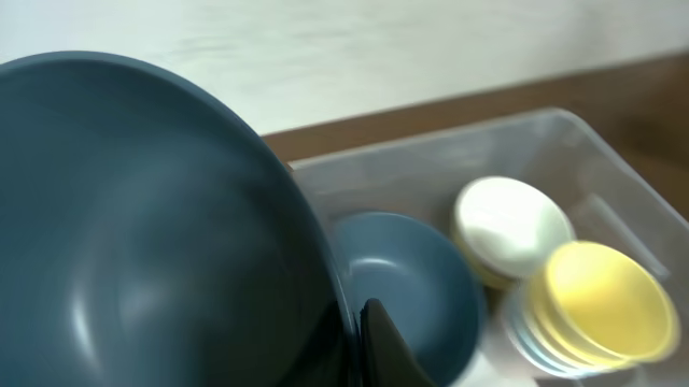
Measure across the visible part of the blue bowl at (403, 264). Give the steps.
Physical span ~ 15.3 cm
Edges: (339, 221), (477, 343)
Span in the image = sqrt((477 - 339)**2 + (343 - 221)**2) = 184 px
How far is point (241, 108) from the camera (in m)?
0.455
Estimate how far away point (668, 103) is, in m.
0.637
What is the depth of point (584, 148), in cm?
36.0
